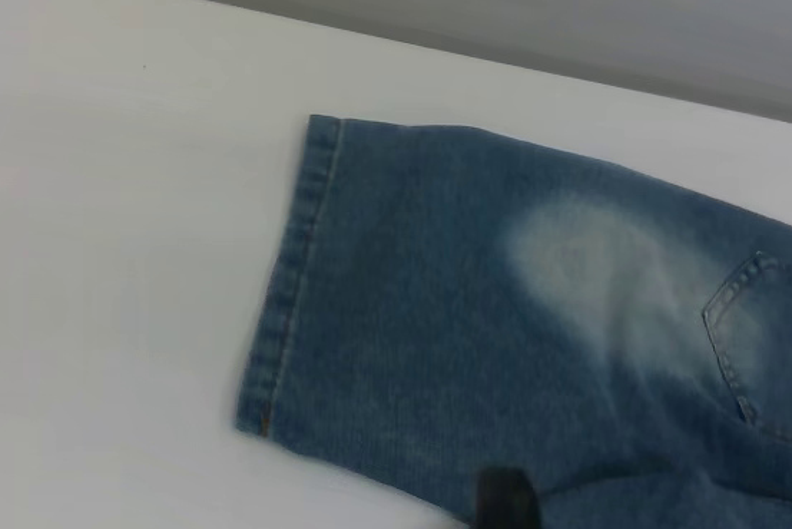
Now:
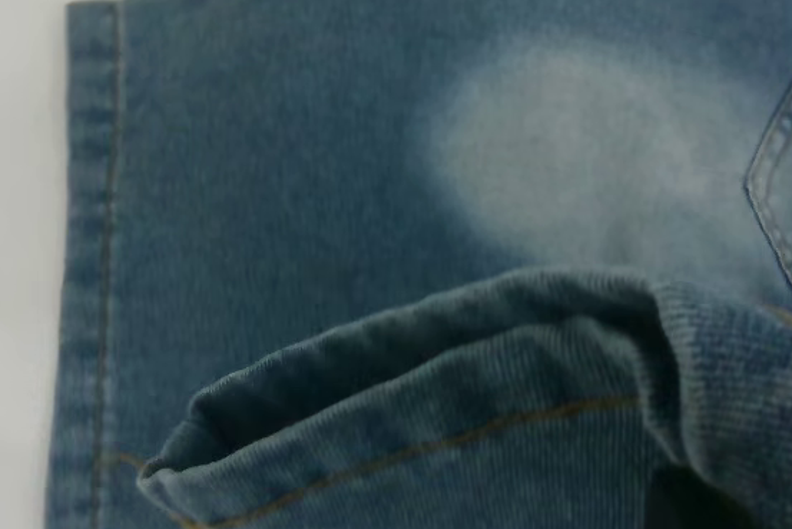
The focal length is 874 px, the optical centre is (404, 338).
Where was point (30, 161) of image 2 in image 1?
[272, 191]
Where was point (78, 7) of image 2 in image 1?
[316, 117]
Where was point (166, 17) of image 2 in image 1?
[369, 133]
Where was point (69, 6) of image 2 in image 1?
[311, 116]
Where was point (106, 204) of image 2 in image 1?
[311, 225]
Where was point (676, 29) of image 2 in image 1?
[671, 215]
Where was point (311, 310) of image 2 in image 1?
[423, 309]
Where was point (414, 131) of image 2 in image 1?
[502, 227]
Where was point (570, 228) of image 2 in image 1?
[589, 307]
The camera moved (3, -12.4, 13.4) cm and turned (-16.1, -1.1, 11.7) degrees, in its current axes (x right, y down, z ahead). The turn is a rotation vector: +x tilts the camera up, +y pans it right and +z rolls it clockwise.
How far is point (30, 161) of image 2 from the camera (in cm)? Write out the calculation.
Match in image 1: (272, 191)
Lens distortion: small
Without the rotation = (272, 191) rotated by (16.1, 1.1, -11.7) degrees = (222, -47)
Parallax in y = -47 - 161 = -208 px
Pixels from centre = -47 - 338 = -385 px
Depth = (focal length * move down - pixels from centre * move ahead) / parallax = (874 * (-12.4) - (-385) * 13.4) / (-208) = (-10837.6 - (-5159)) / (-208) = -5678.6 / (-208) = 27.3 cm
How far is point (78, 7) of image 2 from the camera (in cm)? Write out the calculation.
Match in image 1: (316, 117)
Lens distortion: small
Without the rotation = (316, 117) rotated by (16.1, 1.1, -11.7) degrees = (249, -145)
Parallax in x = 249 - 78 = 171 px
Pixels from centre = 249 - 404 = -155 px
Depth = (focal length * move right - pixels from centre * move ahead) / parallax = (874 * 3 - (-155) * 13.4) / 171 = (2622 - (-2077)) / 171 = 4699 / 171 = 27.5 cm
